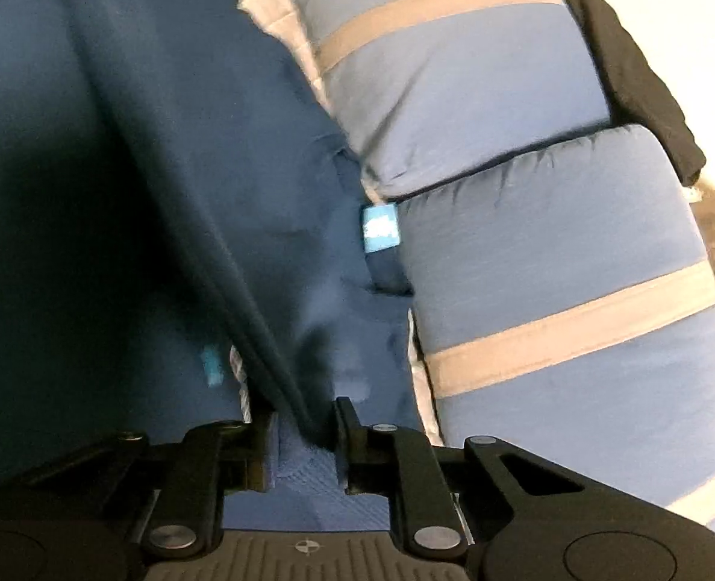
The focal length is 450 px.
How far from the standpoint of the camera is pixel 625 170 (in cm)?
39.4

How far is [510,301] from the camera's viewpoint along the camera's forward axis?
411 millimetres

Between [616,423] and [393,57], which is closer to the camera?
[616,423]

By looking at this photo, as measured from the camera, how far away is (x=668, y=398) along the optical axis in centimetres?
34.5

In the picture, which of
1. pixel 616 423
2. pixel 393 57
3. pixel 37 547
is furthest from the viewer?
pixel 393 57

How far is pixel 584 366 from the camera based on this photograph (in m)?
0.376

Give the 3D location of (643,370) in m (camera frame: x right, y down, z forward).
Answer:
(0.270, 0.072, 0.357)

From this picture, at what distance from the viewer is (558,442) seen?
375 mm

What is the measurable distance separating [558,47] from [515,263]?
26.4cm

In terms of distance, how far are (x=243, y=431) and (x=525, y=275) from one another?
36.8cm

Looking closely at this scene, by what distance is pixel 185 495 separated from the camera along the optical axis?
6.3 cm

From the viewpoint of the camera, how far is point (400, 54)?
444 millimetres

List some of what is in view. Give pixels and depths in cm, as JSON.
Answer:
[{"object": "label", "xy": [380, 229], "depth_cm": 41.0}, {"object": "pillows", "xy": [540, 241], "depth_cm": 40.9}]

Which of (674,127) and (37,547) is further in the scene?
(674,127)

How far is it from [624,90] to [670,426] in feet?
1.188

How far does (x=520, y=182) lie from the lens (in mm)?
422

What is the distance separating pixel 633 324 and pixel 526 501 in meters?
0.382

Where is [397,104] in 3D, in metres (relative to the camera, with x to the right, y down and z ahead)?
(0.046, -0.197, 0.452)
